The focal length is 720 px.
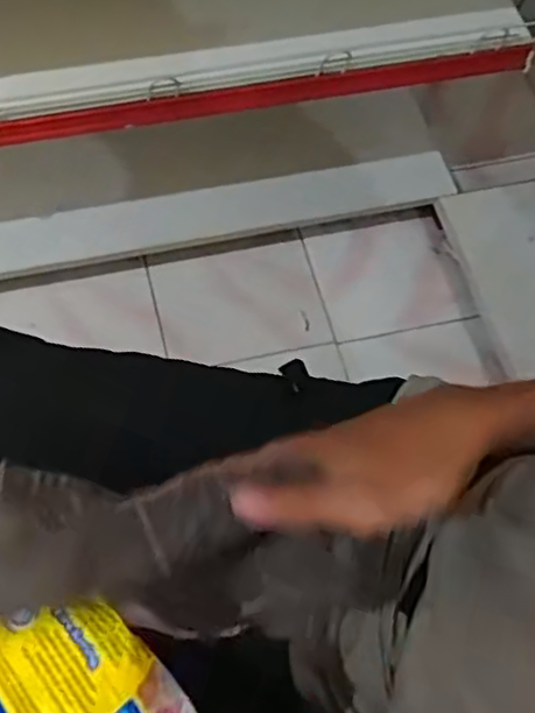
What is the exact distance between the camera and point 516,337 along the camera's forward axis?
130.6 centimetres

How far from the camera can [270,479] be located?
38.8cm

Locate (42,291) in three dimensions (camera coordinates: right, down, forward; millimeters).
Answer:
(-388, -115, 1180)

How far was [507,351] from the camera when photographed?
51.04 inches

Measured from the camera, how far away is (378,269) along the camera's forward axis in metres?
1.306

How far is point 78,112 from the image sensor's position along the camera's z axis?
839 millimetres

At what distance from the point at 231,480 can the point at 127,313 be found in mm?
910

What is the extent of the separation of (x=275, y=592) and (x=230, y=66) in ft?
2.162

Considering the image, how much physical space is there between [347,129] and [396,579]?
0.929 metres

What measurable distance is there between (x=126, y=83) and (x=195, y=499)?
2.048 ft

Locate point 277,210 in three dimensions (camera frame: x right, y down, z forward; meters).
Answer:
(0.012, -0.263, 1.242)

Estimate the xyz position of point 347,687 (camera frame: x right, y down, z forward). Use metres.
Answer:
(0.047, 0.219, 0.553)

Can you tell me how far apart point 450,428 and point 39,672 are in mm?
248

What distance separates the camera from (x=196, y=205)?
1.211 metres

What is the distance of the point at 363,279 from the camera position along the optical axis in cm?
129.6

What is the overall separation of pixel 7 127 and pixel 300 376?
19.18 inches

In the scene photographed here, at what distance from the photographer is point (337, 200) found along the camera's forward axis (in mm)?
1254

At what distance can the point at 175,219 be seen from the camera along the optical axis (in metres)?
1.204
